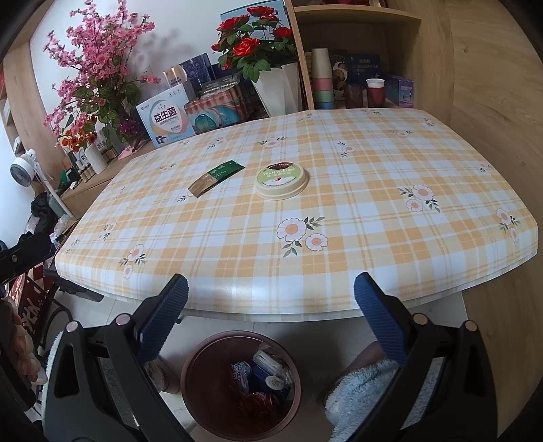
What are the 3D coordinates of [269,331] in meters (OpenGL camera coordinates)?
(-0.008, -0.380, -0.630)

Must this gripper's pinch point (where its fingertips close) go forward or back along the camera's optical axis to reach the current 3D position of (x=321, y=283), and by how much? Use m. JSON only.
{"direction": "forward", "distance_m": 0.078}

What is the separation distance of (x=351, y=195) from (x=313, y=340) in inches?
20.16

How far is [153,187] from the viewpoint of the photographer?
460 mm

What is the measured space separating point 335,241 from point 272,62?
568 mm

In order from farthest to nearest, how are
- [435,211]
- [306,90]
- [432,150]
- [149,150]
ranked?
1. [149,150]
2. [306,90]
3. [432,150]
4. [435,211]

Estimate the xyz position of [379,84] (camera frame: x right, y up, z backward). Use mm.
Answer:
(350, 434, -516)

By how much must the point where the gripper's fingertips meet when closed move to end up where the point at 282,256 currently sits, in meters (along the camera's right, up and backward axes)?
(0.011, -0.008, -0.112)

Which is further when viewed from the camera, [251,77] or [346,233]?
[251,77]

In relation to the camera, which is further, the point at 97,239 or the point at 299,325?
the point at 299,325

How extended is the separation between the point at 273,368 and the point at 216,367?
0.148 m

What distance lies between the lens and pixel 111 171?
880mm

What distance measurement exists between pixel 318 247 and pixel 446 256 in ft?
0.536

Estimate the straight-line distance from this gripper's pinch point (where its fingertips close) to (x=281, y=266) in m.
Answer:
0.104

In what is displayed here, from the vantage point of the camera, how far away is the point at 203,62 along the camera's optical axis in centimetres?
65.6

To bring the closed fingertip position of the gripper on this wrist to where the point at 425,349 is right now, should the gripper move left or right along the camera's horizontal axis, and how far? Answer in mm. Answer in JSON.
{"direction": "right", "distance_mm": 51}

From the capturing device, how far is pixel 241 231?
0.937 ft

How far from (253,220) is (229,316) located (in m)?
0.136

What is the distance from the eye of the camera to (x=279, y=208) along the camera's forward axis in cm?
30.1

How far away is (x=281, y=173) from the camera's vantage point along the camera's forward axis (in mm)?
329

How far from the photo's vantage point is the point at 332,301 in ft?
0.646

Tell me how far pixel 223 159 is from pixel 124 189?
0.349 metres

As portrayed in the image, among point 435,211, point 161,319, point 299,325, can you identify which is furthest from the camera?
point 299,325

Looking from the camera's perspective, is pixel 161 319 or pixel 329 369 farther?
pixel 329 369

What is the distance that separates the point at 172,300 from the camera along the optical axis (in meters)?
0.091

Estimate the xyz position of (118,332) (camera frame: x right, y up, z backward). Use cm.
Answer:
(-6.0, -4.5, -5.6)

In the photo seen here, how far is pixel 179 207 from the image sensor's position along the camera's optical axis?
0.364 m
